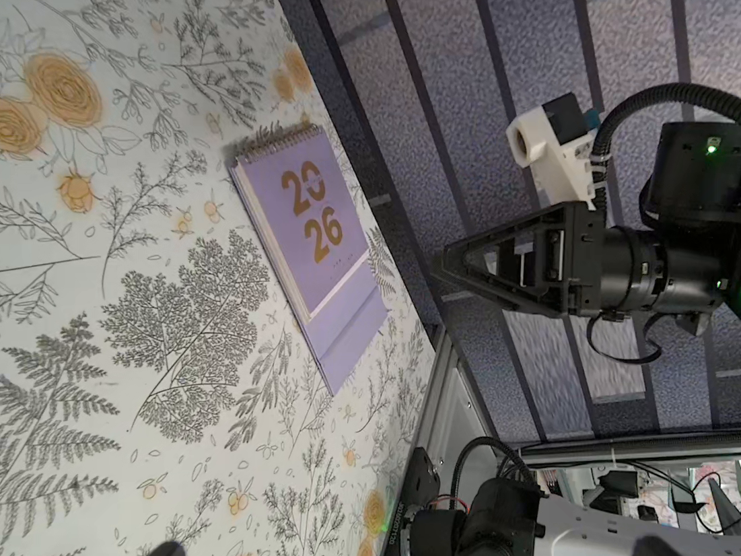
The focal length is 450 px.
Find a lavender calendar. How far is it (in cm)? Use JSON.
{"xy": [287, 176], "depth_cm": 40.7}
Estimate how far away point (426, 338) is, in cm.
66.7
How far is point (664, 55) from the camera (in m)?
0.47
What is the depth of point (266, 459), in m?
0.34
